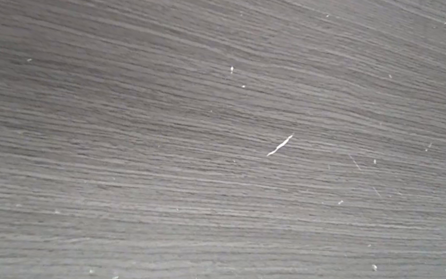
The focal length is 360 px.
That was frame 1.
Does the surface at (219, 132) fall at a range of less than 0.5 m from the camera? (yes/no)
Yes.
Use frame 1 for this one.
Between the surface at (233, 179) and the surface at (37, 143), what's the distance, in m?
Around 0.116 m.
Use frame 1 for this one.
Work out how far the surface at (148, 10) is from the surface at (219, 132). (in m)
Around 0.080 m.
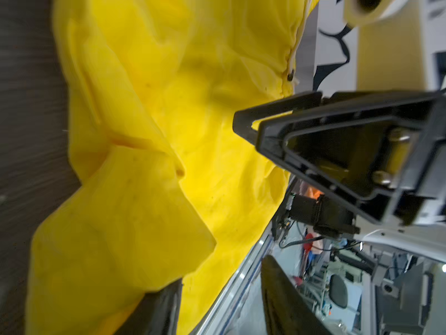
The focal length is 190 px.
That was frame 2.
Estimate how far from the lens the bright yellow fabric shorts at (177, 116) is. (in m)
Around 0.136 m.
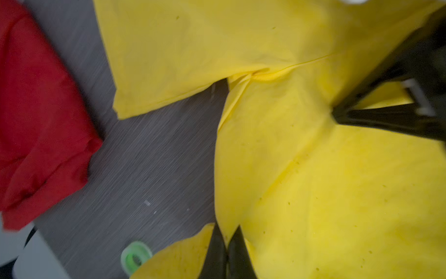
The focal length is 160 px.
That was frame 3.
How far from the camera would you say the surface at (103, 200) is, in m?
Around 0.274 m.
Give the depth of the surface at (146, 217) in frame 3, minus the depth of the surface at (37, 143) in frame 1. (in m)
0.085 m.
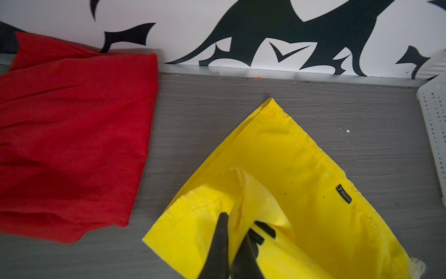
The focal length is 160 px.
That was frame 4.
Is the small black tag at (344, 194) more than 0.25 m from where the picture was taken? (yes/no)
Yes.
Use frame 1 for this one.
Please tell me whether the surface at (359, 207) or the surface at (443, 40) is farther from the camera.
The surface at (443, 40).
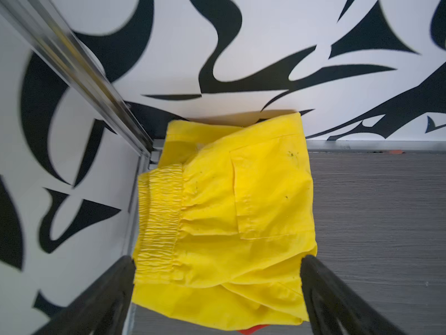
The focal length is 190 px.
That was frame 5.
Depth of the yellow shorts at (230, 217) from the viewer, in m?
Around 0.303 m.
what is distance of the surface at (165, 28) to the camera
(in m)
Around 0.219 m.
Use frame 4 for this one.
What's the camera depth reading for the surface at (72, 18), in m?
Around 0.253 m.
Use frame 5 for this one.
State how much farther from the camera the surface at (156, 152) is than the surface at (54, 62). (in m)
Around 0.206 m.
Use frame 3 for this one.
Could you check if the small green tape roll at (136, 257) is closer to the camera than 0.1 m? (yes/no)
No.
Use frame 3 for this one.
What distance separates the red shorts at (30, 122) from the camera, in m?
Around 0.243 m.
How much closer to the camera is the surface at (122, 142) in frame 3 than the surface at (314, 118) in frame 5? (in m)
0.118 m.
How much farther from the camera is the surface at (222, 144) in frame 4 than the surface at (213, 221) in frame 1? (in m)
0.102 m.
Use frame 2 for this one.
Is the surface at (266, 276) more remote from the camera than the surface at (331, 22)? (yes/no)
No.
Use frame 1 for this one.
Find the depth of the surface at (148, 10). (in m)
Around 0.205 m.
